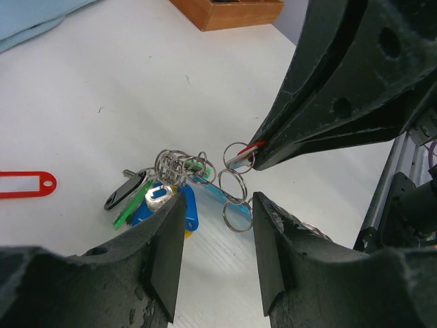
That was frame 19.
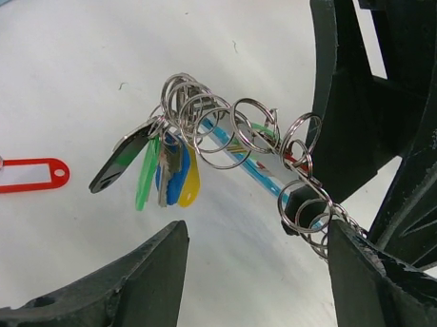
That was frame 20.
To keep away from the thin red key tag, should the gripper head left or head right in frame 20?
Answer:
Right.
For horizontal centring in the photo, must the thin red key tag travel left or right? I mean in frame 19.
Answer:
Right.
